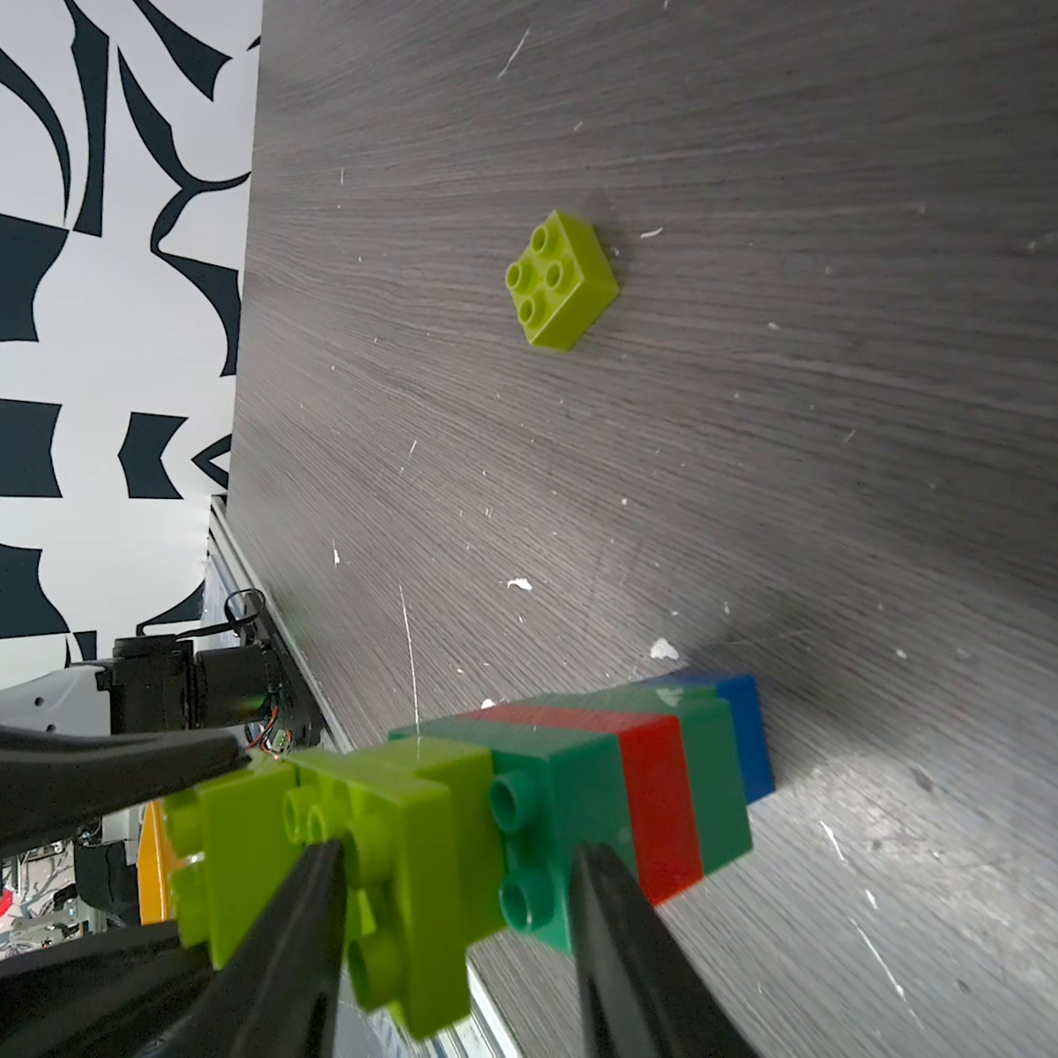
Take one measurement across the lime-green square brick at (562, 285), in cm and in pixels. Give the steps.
True size ≈ 3.7 cm
Edge pixels: (525, 252), (598, 317)
Size in pixels = √((598 - 525)² + (317 - 252)²) = 98 px
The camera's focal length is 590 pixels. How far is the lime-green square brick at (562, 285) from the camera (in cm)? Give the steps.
Distance = focal length · true size / size in pixels = 590 · 3.7 / 98 = 22.3 cm
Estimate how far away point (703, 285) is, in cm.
18.6
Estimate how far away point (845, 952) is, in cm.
15.4
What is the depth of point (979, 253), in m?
0.130
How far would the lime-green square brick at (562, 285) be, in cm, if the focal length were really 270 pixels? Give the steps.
Distance = focal length · true size / size in pixels = 270 · 3.7 / 98 = 10.2 cm
